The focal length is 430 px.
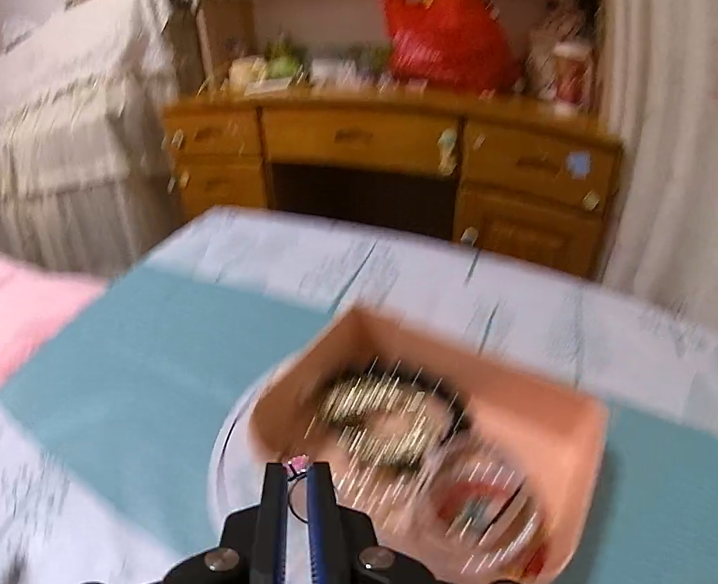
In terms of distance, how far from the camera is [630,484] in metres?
0.213

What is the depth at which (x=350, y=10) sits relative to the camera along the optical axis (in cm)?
123.1

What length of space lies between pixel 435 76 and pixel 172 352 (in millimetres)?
943

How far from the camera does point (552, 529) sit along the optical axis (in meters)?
0.186

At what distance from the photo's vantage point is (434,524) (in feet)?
0.599

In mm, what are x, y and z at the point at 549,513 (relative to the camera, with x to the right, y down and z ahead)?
(113, 118, 200)

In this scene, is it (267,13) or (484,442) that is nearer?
(484,442)

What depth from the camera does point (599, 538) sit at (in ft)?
0.609

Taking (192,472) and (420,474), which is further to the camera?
(192,472)

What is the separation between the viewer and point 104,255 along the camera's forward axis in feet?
4.368

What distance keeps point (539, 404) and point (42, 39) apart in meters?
2.027

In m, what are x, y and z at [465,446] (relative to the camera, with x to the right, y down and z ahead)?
(0.060, 0.082, 0.217)

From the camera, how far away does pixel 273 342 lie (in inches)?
12.70

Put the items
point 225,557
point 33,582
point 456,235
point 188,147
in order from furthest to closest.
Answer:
point 188,147
point 456,235
point 33,582
point 225,557

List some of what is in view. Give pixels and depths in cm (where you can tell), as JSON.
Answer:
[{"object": "pink stone", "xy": [295, 463]}, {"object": "pink jewelry box", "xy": [579, 440], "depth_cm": 22.3}]

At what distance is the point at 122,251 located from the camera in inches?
50.91

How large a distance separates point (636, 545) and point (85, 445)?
365 millimetres

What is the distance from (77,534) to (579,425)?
31.1 centimetres
